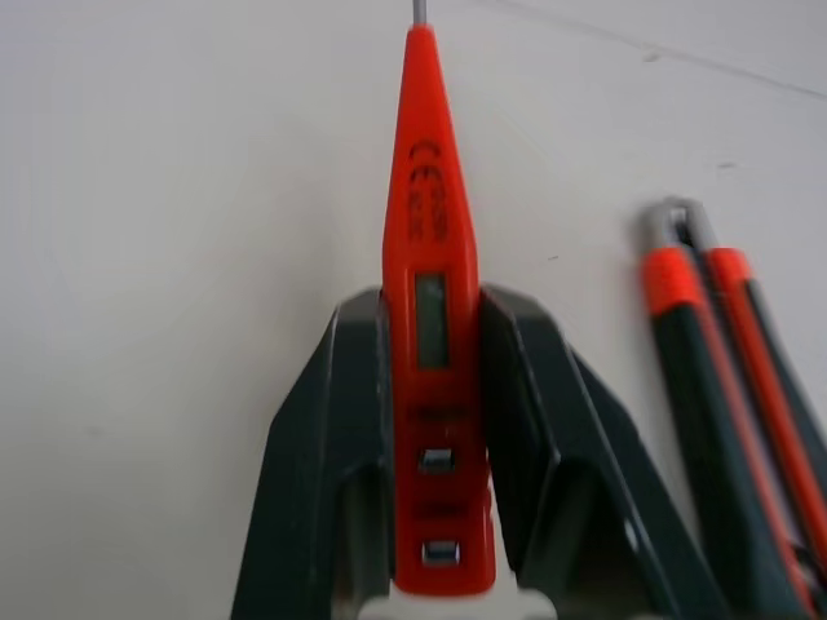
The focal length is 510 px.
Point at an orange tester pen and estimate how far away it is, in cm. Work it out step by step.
Location: (436, 336)
Opposite edges: (385, 300), (478, 296)
Size in pixels = sqrt((478 - 385)^2 + (300 - 296)^2) = 93 px
True size ≈ 1.5 cm
Depth = focal length * true size / size in pixels = 510 * 1.5 / 93 = 8.2 cm
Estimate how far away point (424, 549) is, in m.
0.081
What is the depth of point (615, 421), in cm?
6.1
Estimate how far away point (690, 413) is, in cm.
13.1
